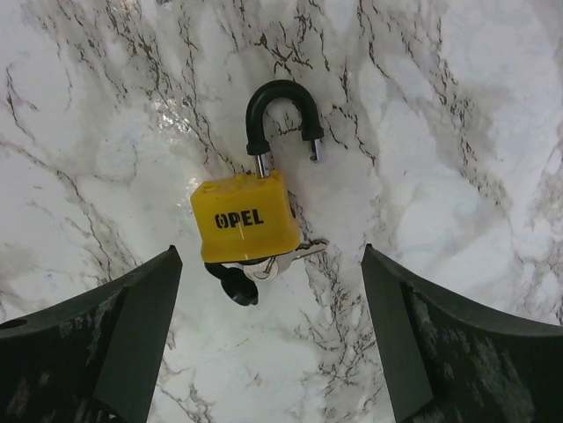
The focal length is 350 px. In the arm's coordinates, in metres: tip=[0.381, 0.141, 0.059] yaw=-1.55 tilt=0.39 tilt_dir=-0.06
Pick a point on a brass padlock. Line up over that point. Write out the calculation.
Brass padlock: pixel (247, 225)
Going straight down, the gripper lands at: (269, 243)
Error right in the picture ≈ -0.010 m
Error up in the picture ≈ 0.008 m
Picture right, in the arm's axes = (cos(yaw), sin(yaw)) = (cos(-1.55), sin(-1.55)) = (0.021, -1.000)
Picture up, in the arm's axes = (-sin(yaw), cos(yaw)) = (1.000, 0.021)
Move = error right * picture right + error up * picture up = -0.010 * (0.021, -1.000) + 0.008 * (1.000, 0.021) = (0.008, 0.010) m
Goal = tip + move = (0.381, 0.141) + (0.008, 0.010) = (0.389, 0.151) m
Distance to move = sqrt(0.008^2 + 0.010^2) = 0.013 m
Lined up before the move (within 0.02 m)? 0.013 < 0.02, so yes
